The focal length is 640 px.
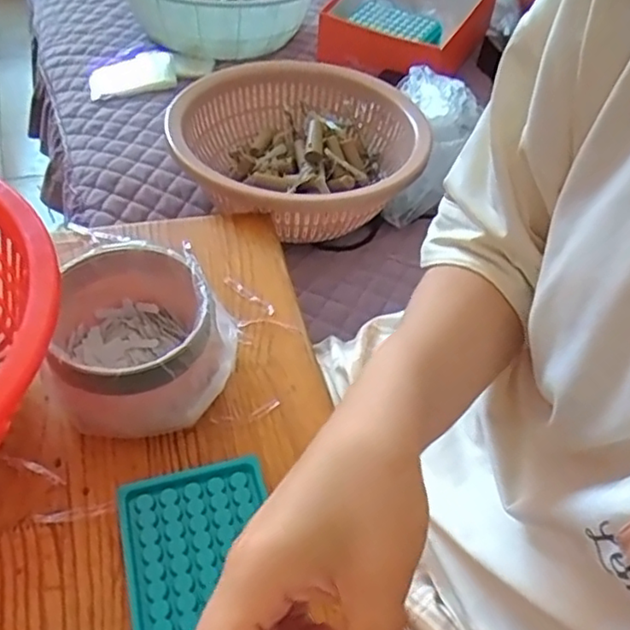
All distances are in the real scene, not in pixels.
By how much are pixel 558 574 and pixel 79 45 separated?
3.210 ft

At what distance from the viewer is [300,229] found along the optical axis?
2.138 ft

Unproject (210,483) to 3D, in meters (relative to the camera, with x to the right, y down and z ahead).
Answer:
(-0.071, 0.114, 0.431)

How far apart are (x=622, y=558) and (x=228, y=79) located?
64.8cm

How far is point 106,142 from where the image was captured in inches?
32.71

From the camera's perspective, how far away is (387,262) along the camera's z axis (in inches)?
28.26

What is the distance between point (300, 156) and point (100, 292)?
35.1 cm

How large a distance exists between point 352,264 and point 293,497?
20.15 inches

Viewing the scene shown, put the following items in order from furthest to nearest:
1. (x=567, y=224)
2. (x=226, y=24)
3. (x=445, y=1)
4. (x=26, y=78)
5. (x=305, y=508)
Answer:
1. (x=26, y=78)
2. (x=445, y=1)
3. (x=226, y=24)
4. (x=567, y=224)
5. (x=305, y=508)

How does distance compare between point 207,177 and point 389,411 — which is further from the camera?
point 207,177

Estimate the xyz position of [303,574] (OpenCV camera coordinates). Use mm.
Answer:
(-4, 86, 211)

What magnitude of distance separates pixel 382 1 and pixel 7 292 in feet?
2.276

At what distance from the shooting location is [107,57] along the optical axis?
0.937m

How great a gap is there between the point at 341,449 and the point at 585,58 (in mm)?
190

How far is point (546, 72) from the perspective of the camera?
0.282m

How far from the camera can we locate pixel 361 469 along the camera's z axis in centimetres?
23.2

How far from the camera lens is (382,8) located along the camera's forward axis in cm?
90.6

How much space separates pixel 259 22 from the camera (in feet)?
2.897

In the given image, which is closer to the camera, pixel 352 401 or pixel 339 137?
pixel 352 401

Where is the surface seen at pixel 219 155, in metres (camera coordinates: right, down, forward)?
(-0.115, -0.192, 0.768)

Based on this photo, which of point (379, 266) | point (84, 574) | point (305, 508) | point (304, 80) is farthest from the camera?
point (304, 80)

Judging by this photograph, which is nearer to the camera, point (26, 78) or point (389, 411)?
point (389, 411)

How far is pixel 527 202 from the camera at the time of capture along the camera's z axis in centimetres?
33.4
